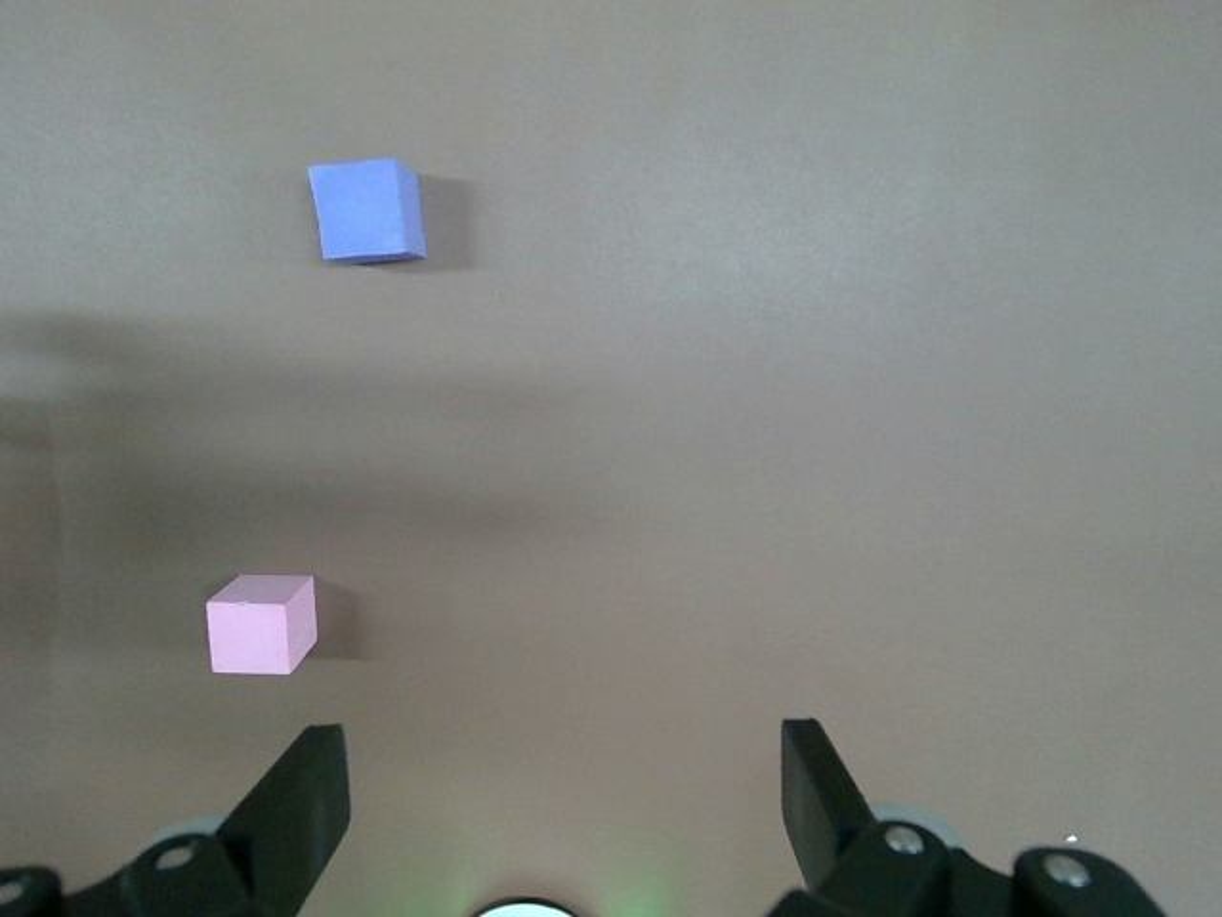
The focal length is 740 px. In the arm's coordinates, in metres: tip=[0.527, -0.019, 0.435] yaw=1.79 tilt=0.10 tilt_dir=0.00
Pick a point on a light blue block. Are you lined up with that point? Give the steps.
Light blue block: at (367, 201)
Going straight down, the gripper lands at: (608, 422)
Offset right in the picture ≈ -0.159 m
Offset up in the picture ≈ 0.161 m
Picture right, in the arm's axes = (cos(yaw), sin(yaw)) = (cos(1.79), sin(1.79)) = (-0.217, 0.976)
Picture up, in the arm's axes = (-sin(yaw), cos(yaw)) = (-0.976, -0.217)
Move = offset right * picture right + offset up * picture up = -0.159 * (-0.217, 0.976) + 0.161 * (-0.976, -0.217) = (-0.123, -0.190) m
Goal = tip + move = (0.527, -0.019) + (-0.123, -0.190) = (0.404, -0.209) m
Length of the move = sqrt((-0.123)^2 + (-0.190)^2) = 0.226 m
Lined up (within 0.02 m)? 0.226 >= 0.02, so no
